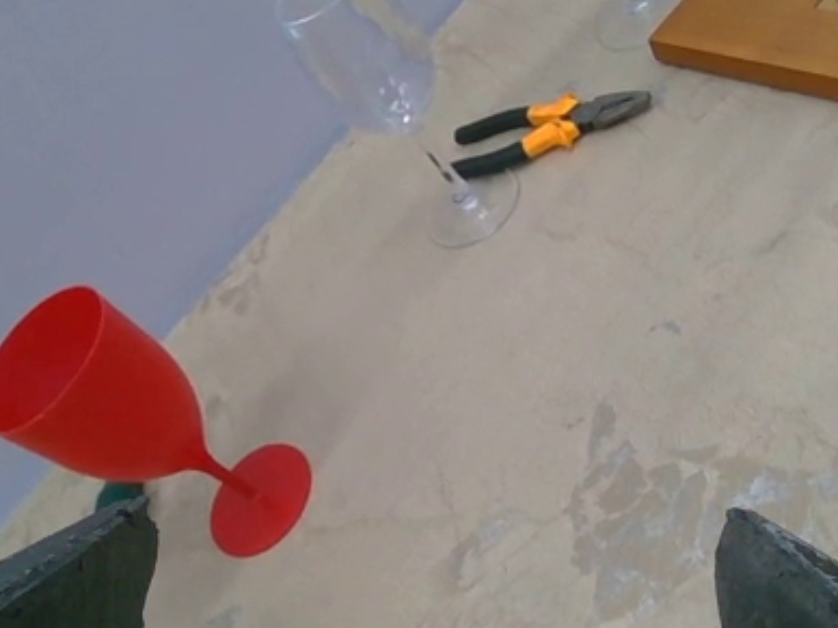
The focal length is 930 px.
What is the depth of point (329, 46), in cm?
49.3
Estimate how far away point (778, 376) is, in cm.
44.3
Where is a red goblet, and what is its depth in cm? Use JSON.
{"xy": [85, 396], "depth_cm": 42.1}
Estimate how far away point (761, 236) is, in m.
0.493
